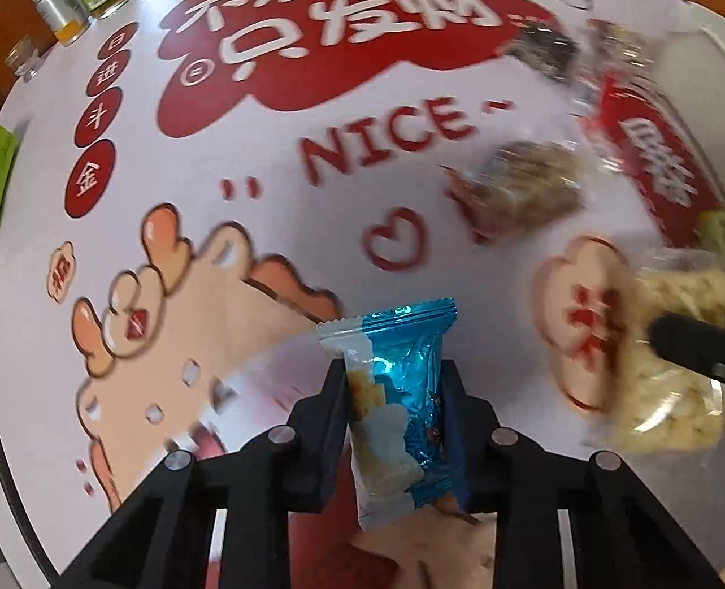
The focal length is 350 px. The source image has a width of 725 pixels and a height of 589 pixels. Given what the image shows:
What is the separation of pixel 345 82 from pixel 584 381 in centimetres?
19.7

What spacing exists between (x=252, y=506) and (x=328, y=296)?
0.318 feet

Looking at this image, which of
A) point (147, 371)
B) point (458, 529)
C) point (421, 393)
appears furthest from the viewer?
point (147, 371)

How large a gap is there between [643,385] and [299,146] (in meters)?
0.195

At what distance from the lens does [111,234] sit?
0.159 m

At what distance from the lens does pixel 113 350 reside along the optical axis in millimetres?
144

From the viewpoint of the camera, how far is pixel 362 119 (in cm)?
16.2

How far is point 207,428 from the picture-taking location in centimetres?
13.4

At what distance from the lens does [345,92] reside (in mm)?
168

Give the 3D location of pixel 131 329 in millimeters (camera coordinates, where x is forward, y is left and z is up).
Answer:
(146, 116, -18)

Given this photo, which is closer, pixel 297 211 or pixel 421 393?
pixel 421 393

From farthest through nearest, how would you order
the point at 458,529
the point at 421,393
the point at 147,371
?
the point at 147,371 > the point at 458,529 > the point at 421,393

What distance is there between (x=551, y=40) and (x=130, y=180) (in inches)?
10.89

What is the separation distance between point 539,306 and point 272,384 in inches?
4.67

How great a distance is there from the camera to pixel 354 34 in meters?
0.180

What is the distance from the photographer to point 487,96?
163mm

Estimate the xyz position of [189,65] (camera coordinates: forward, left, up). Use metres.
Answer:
(0.186, 0.128, 0.161)

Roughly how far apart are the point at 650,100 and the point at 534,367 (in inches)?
8.95

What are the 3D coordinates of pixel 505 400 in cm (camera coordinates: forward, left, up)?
(13.0, -5.8, -4.4)

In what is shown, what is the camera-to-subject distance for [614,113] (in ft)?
0.519

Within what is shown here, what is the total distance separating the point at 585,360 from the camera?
13.0 cm

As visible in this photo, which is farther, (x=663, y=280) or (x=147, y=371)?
(x=147, y=371)

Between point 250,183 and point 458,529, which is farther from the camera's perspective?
point 250,183
